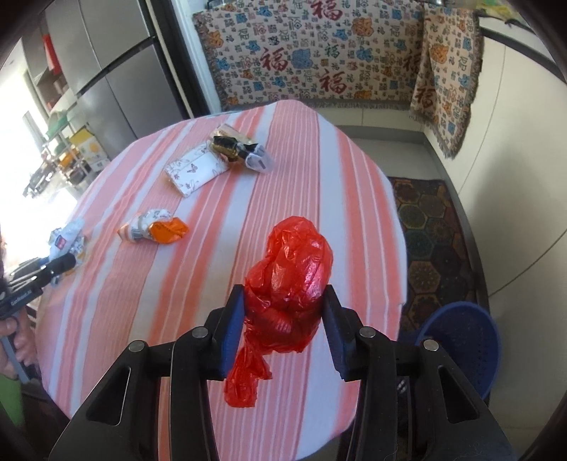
Of the white butterfly-print packet at 197,170 and the crumpled red plastic bag at 294,270, the more distant from the viewpoint is the white butterfly-print packet.
Seen from the camera, the patterned mat at 436,227 lies at a depth of 67.9 cm.
The estimated depth of point 162,143 from the camera is 39.4 cm.
The distance from the camera to point 107,273 is 22.9 cm.
The distance separating the crumpled red plastic bag at 294,270 and the patterned mat at 436,227 is roughly 82.6 cm.
